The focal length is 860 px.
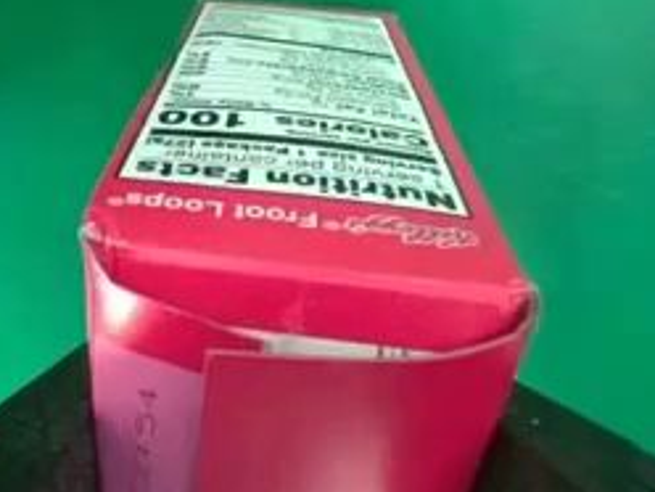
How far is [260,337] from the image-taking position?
0.072 metres

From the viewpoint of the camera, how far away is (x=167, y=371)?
2.88 inches

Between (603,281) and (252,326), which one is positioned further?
(603,281)

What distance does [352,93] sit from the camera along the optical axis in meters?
0.114

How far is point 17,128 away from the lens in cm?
21.9

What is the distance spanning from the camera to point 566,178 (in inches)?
8.65

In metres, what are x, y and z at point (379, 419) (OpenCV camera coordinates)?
(0.004, 0.015, 0.075)

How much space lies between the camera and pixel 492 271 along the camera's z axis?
3.00 inches

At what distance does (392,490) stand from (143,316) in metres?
0.027

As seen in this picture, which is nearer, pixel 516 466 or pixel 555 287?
pixel 516 466

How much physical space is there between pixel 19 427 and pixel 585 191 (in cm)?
17.4

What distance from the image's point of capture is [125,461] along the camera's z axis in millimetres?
80

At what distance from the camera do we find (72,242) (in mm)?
232

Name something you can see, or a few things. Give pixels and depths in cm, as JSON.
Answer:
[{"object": "red cereal box", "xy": [299, 244], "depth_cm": 7.5}]

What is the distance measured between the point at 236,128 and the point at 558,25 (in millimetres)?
130

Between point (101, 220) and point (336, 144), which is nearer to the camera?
point (101, 220)

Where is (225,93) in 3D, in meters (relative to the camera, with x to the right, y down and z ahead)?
(-0.013, -0.019, 0.106)
